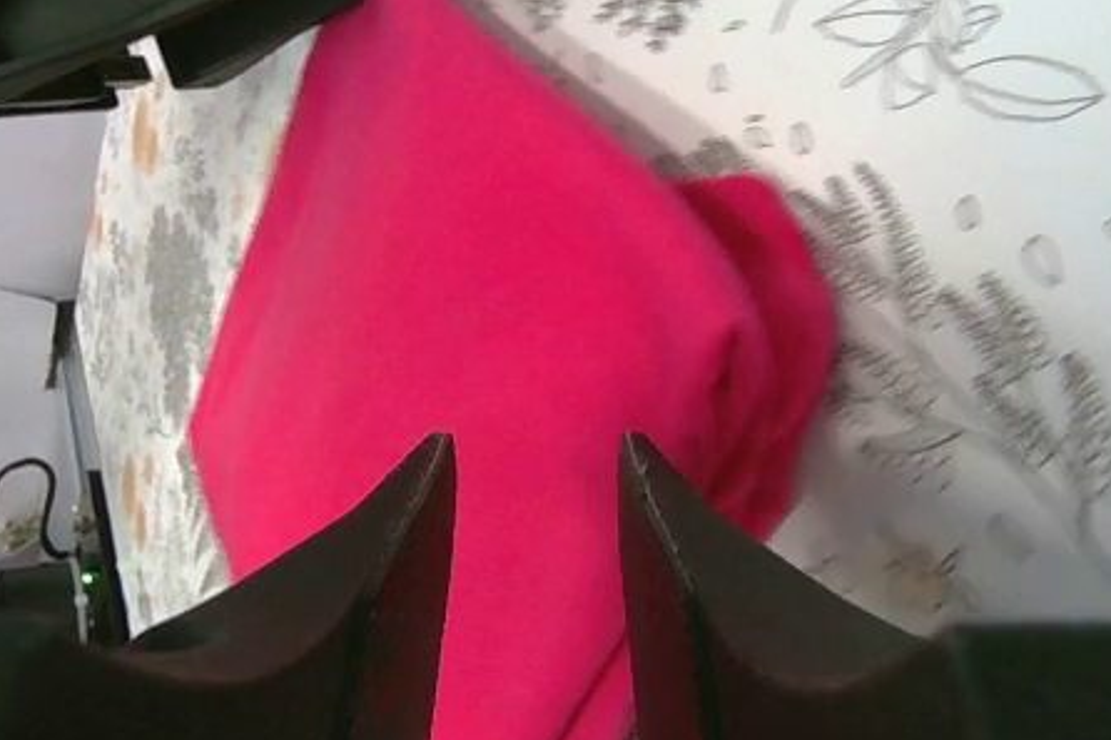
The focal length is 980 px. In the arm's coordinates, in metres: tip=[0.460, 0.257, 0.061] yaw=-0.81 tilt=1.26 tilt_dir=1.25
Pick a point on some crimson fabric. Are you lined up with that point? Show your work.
Crimson fabric: pixel (469, 265)
Going straight down, the gripper lands at: (736, 451)
Gap right in the image ~ -0.060 m
Gap up in the image ~ 0.040 m
Image right, in the arm's axes = (cos(yaw), sin(yaw)) = (cos(-0.81), sin(-0.81)) = (0.689, -0.724)
Image up, in the arm's axes = (-sin(yaw), cos(yaw)) = (0.724, 0.689)
Move = gap right * image right + gap up * image up = -0.060 * (0.689, -0.724) + 0.040 * (0.724, 0.689) = (-0.012, 0.071) m
New position = tip + move = (0.460, 0.257) + (-0.012, 0.071) = (0.448, 0.328) m
Length of the move = sqrt((-0.012)**2 + 0.071**2) = 0.072 m
Lined up (within 0.02 m)? 0.072 >= 0.02, so no
